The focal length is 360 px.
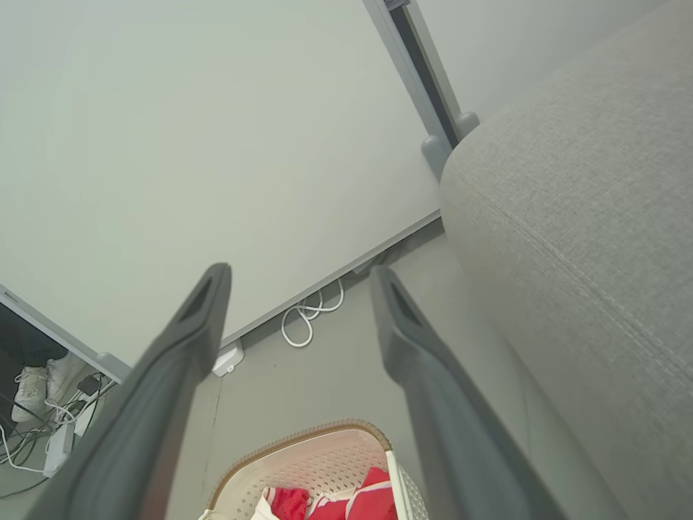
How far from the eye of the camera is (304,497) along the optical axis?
53.6 centimetres

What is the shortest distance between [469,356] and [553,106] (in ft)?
1.35

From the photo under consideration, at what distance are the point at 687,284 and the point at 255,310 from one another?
0.80 metres

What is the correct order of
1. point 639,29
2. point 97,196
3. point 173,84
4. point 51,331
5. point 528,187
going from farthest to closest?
point 51,331, point 97,196, point 173,84, point 639,29, point 528,187

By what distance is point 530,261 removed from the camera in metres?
0.29

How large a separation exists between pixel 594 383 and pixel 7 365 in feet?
6.39

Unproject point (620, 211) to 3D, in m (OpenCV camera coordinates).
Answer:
(0.174, -0.031, 0.242)

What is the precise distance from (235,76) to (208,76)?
0.05m

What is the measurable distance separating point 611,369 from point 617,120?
0.20 m

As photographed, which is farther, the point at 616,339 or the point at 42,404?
the point at 42,404

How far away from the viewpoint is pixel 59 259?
2.297 ft

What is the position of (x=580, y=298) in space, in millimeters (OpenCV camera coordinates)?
(150, 25, 245)

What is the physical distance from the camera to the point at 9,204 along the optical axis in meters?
0.62

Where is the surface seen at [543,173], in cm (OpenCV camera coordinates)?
(16.2, -7.2, 31.1)

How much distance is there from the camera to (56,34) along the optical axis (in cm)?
50.3

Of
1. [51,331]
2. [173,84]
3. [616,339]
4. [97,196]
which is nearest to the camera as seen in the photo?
[616,339]

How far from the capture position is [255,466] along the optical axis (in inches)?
19.96

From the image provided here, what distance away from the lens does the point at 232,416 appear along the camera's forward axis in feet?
2.65

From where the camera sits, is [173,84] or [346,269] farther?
[346,269]

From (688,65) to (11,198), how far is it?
38.92 inches

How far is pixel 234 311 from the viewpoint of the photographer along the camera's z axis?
85.4cm

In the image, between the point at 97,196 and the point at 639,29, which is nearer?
the point at 639,29

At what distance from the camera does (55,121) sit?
1.857ft
